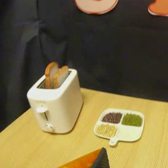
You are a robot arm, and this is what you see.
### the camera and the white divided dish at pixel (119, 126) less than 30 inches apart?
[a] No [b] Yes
b

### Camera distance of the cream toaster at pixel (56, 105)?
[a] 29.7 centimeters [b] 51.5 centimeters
b

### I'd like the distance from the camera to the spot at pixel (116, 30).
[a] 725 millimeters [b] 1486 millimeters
a

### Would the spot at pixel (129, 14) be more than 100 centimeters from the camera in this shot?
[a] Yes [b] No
b

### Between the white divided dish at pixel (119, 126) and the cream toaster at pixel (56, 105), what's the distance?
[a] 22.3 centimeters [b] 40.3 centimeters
a

